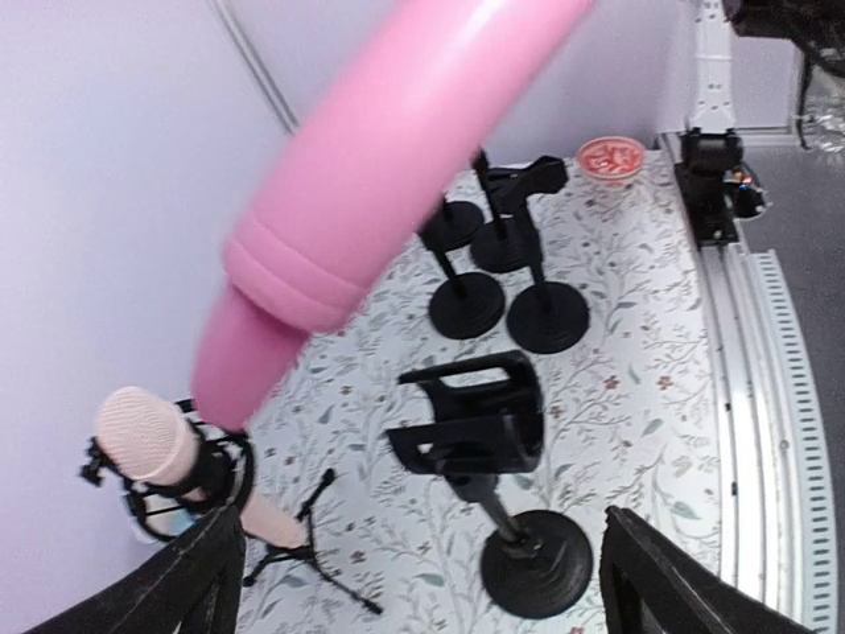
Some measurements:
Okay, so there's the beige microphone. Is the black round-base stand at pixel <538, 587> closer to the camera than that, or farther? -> farther
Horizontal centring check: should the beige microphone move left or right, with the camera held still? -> right
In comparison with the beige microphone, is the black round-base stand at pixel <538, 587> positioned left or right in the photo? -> right
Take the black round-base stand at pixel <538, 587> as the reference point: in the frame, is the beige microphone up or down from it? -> up
